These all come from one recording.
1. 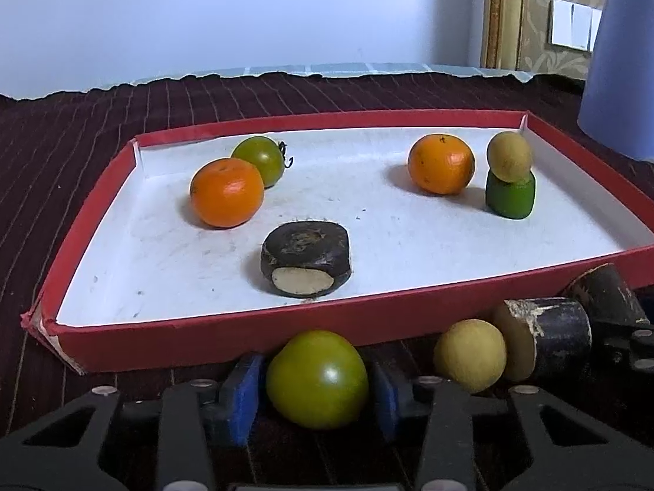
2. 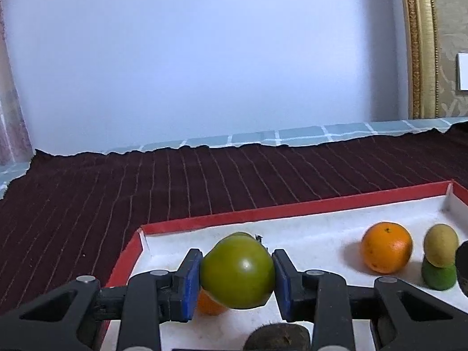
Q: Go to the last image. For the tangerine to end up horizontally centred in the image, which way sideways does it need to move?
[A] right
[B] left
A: B
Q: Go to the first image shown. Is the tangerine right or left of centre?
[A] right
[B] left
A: B
